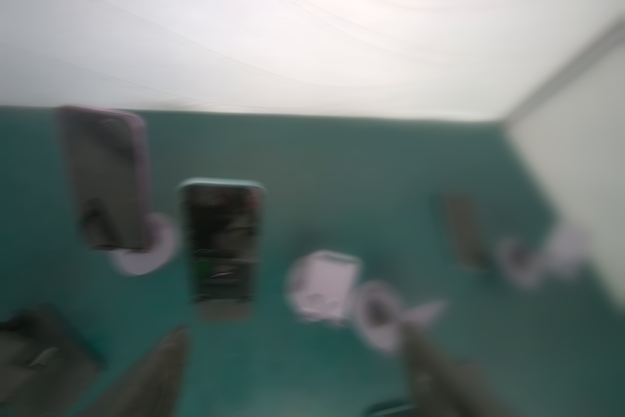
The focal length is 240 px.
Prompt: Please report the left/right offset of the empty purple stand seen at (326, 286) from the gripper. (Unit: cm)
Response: 4.4 right

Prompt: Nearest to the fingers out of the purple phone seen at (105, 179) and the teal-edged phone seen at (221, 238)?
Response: teal-edged phone

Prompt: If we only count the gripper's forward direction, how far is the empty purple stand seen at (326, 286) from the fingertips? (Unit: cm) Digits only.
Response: 15.6

